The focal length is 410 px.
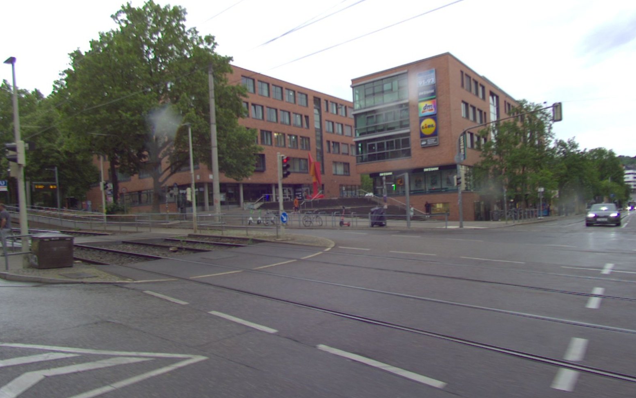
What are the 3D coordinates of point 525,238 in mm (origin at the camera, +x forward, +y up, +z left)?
(15905, -1513, -8150)

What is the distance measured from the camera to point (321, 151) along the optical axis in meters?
65.4

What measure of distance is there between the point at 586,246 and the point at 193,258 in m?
11.8

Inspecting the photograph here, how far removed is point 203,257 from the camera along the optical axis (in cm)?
1185

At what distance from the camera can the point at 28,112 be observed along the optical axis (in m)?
58.4

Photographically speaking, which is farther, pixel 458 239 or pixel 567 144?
pixel 567 144

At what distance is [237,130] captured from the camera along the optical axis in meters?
34.5

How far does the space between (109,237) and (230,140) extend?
600 inches

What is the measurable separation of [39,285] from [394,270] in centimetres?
724

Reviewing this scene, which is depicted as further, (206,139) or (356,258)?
(206,139)

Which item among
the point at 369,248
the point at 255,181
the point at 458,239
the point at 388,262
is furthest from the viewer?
the point at 255,181

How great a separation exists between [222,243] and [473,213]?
3827 cm

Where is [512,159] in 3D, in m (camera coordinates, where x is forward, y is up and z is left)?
(38.29, 3.57, -18.20)

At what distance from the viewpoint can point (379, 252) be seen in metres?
11.5

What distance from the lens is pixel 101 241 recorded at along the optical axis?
18.3 meters

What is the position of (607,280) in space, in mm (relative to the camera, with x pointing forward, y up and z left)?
(6982, -1363, -4994)

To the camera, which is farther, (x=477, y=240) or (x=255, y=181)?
(x=255, y=181)

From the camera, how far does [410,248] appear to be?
40.7 ft

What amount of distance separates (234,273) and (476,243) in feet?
28.0

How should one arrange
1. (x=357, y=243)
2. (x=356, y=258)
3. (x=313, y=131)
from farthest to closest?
1. (x=313, y=131)
2. (x=357, y=243)
3. (x=356, y=258)

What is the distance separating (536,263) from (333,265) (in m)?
4.46

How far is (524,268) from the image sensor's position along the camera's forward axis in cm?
822

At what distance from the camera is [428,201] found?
46.0m
